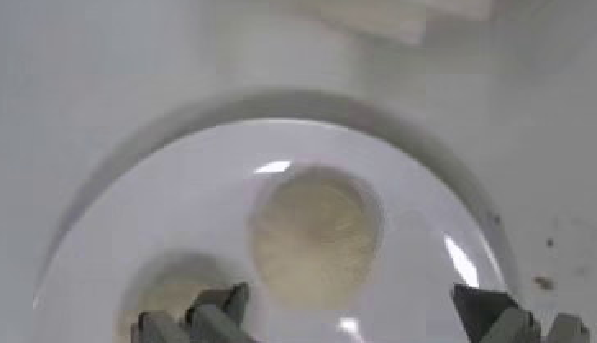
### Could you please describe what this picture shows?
A blurry view from above shows pale, round items on a shiny white surface, with dark gripper fingers at the bottom edge.

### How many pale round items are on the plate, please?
Two are visible.

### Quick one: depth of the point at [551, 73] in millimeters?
387 millimeters

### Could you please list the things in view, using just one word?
Plate, buns, gripper, crumbs

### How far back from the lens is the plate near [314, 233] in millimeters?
365 millimeters

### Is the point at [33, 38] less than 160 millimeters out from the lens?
No

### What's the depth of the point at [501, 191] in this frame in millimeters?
381 millimeters

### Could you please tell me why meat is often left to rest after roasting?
Resting helps the meat hold on to its juices when it is cut.

